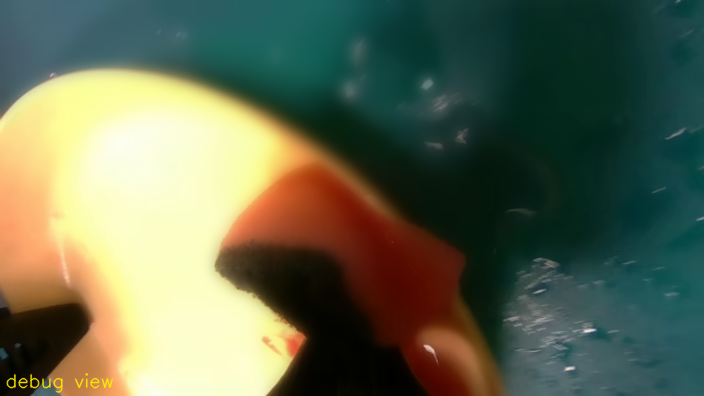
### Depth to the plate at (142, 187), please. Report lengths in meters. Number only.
0.121

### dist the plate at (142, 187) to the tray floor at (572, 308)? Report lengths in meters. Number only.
0.132

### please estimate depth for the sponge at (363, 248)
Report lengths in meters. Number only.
0.085

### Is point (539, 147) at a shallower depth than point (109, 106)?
Yes.

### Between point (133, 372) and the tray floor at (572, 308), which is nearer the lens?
tray floor at (572, 308)

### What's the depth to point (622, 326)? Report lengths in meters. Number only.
0.081

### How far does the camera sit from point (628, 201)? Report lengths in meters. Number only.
0.072

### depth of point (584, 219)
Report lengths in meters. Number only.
0.077

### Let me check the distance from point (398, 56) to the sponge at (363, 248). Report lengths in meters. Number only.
0.044

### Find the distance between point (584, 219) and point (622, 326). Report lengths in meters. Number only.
0.028

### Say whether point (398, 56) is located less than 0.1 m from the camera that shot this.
Yes.

